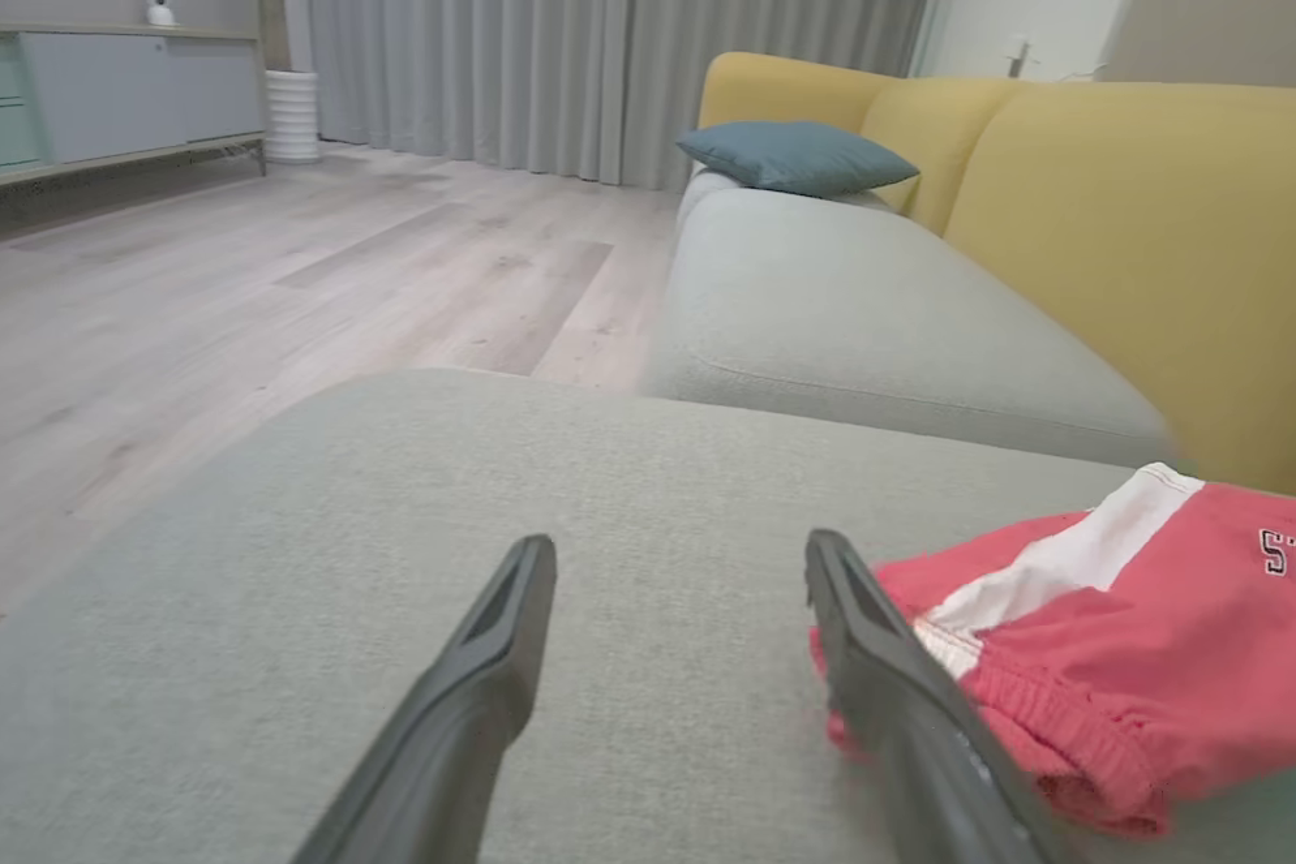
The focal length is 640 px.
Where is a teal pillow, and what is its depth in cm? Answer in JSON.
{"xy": [801, 158], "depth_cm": 156.2}
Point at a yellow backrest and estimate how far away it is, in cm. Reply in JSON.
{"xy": [1253, 232], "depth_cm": 64.9}
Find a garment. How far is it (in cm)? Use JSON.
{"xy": [1178, 653], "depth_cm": 20.7}
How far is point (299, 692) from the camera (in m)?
0.219
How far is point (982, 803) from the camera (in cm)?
6.1
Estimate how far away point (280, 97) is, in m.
2.621
